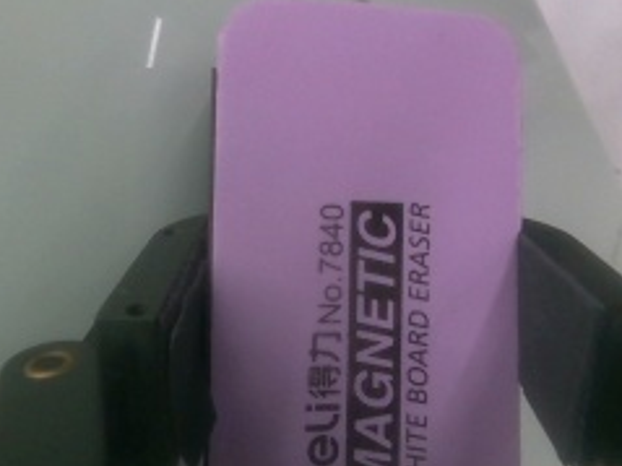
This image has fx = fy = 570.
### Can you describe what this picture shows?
A purple magnetic whiteboard eraser with dark printing sits between the black fingers of a gripper, over a plain grayish surface.

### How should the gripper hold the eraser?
Close the fingers evenly on its two long sides with a gentle but firm grip.

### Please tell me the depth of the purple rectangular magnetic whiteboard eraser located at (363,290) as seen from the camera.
7.8 centimetres.

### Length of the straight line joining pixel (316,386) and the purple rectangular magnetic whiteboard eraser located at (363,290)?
1.4 centimetres.

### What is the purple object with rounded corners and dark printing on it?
It is a magnetic whiteboard eraser.

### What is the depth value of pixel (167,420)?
6.7 centimetres.

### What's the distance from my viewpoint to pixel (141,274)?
7.6 centimetres.

